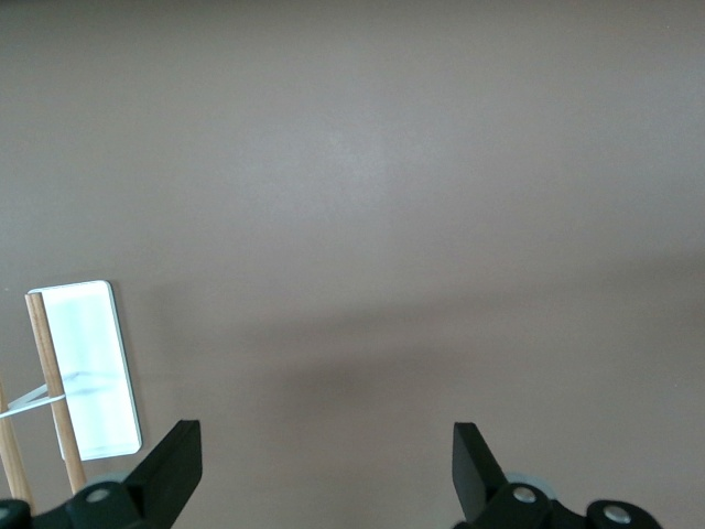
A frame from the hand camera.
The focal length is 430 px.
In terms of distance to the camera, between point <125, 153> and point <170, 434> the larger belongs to point <125, 153>.
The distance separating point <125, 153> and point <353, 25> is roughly 0.332m.
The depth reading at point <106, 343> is 0.566m.
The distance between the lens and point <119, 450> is 0.583m.
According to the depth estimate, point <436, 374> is 0.582m from the camera.
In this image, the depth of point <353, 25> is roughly 0.530m.
